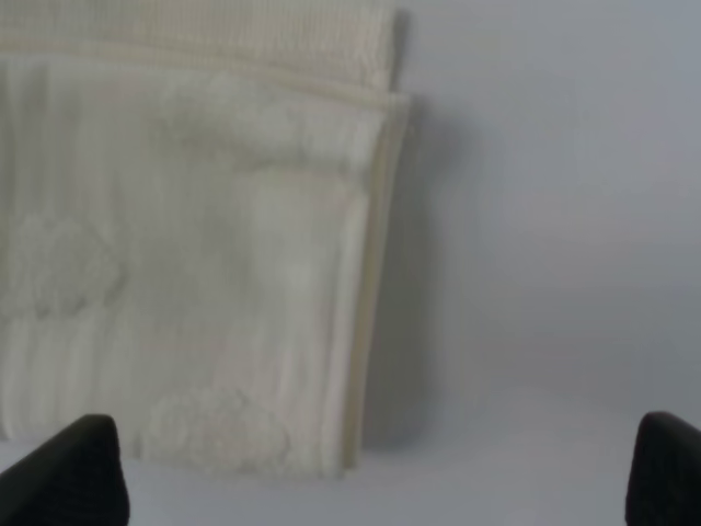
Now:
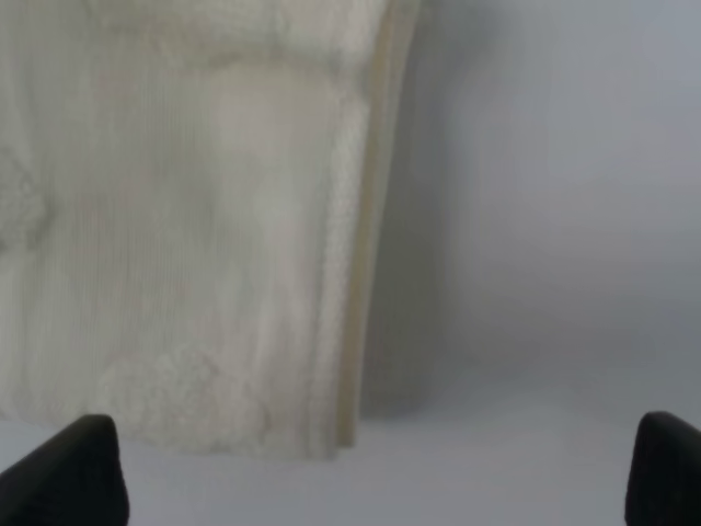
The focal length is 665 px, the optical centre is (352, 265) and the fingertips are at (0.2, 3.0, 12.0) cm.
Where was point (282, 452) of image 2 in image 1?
[299, 469]
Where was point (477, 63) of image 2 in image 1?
[453, 162]
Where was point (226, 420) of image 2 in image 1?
[253, 442]
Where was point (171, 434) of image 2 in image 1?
[209, 455]
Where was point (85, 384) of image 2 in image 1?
[141, 413]
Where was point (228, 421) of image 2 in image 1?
[255, 443]
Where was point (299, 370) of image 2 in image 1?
[313, 401]
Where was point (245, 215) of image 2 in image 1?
[272, 279]
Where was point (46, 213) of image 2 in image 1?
[120, 277]
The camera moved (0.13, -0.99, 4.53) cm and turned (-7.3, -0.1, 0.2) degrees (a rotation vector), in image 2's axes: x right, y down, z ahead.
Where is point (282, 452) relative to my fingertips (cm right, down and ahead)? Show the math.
In image 1: (299, 469)
Lens distortion: small
Without the rotation = (299, 469) rotated by (7.3, 0.1, -0.2) degrees = (302, 379)
Parallax in y = 379 - 452 = -73 px
Pixels from centre = 379 - 265 = 114 px
Depth = (focal length * move down - pixels from centre * move ahead) / parallax = (665 * (-0.99) - 114 * 4.53) / (-73) = (-658.35 - 516.42) / (-73) = -1174.77 / (-73) = 16.1 cm
Right of the camera = (x - centre x) * depth / focal length = (282 - 352) * 16.1 / 665 = -1.7 cm
Down from the camera = (y - centre y) * depth / focal length = (452 - 265) * 16.1 / 665 = 4.5 cm
From the fingertips = (right, down, depth) - fingertips = (-1.7, 4.5, 16.1) - (0.2, 3.0, 12.0) = (-1.9, 1.5, 4.1) cm
Between the fingers? no
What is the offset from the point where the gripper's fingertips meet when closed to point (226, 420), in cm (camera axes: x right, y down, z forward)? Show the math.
In image 1: (253, 442)
Lens distortion: small
Without the rotation = (253, 442) rotated by (7.3, 0.1, -0.2) degrees = (257, 354)
Parallax in y = 354 - 420 = -66 px
Pixels from centre = 354 - 265 = 89 px
Depth = (focal length * move down - pixels from centre * move ahead) / parallax = (665 * (-0.99) - 89 * 4.53) / (-66) = (-658.35 - 403.17) / (-66) = -1061.52 / (-66) = 16.1 cm
Right of the camera = (x - centre x) * depth / focal length = (226 - 352) * 16.1 / 665 = -3.1 cm
Down from the camera = (y - centre y) * depth / focal length = (420 - 265) * 16.1 / 665 = 3.8 cm
From the fingertips = (right, down, depth) - fingertips = (-3.1, 3.8, 16.1) - (0.2, 3.0, 12.0) = (-3.3, 0.8, 4.1) cm
Between the fingers? no
